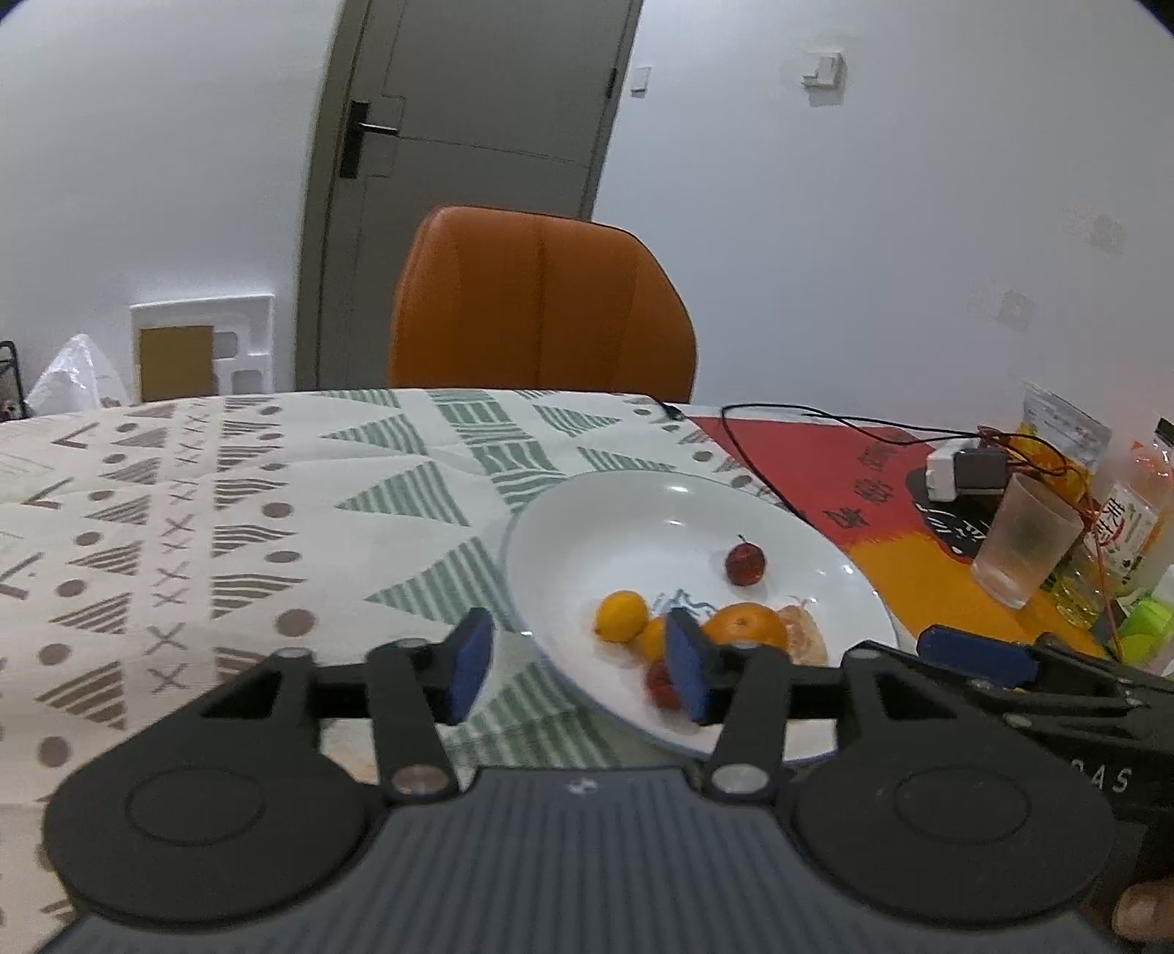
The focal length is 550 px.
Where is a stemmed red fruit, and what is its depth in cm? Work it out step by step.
Location: (745, 562)
Endpoints: (724, 575), (764, 555)
Apparent size = √((764 − 724)² + (575 − 555)²) = 45 px
Physical size ≈ 2.7 cm
Distance = focal length × physical size ÷ apparent size = 550 × 2.7 ÷ 45 = 33.0 cm
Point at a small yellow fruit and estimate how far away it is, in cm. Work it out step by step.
Location: (621, 613)
Endpoints: (599, 638), (641, 596)
Apparent size = √((641 − 599)² + (638 − 596)²) = 59 px
Physical size ≈ 2.8 cm
Distance = focal length × physical size ÷ apparent size = 550 × 2.8 ÷ 59 = 26.1 cm
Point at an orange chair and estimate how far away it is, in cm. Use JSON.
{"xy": [544, 301], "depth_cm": 75.6}
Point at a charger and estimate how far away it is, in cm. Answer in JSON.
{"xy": [962, 470], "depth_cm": 50.3}
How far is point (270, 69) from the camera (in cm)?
94.8
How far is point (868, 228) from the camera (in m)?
0.791
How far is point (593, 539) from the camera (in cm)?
30.0
